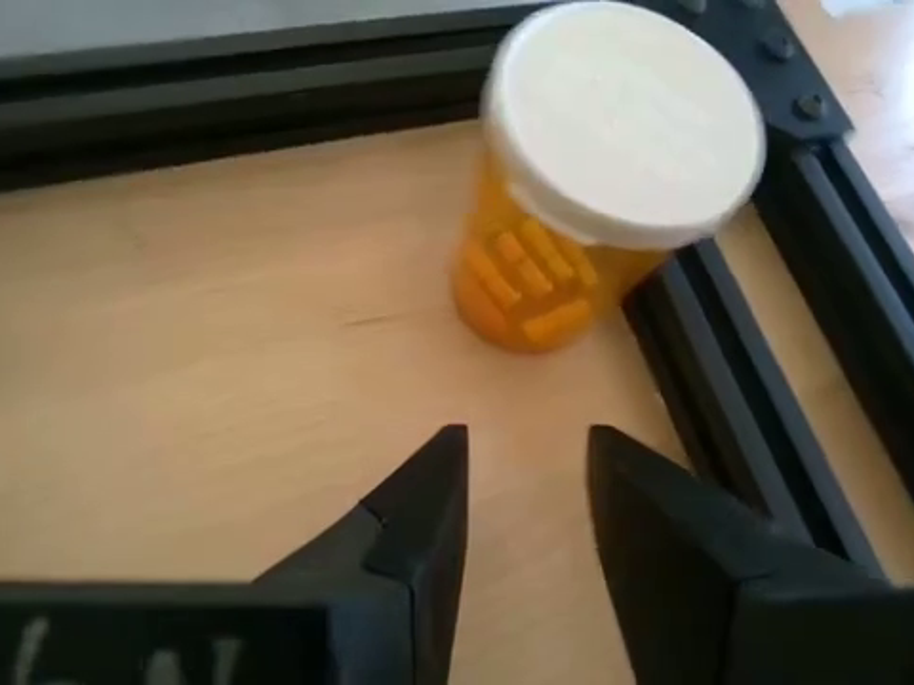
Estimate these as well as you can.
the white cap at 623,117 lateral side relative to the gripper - Right.
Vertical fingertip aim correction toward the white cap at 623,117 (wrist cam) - Up.
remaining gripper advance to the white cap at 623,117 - 6mm.
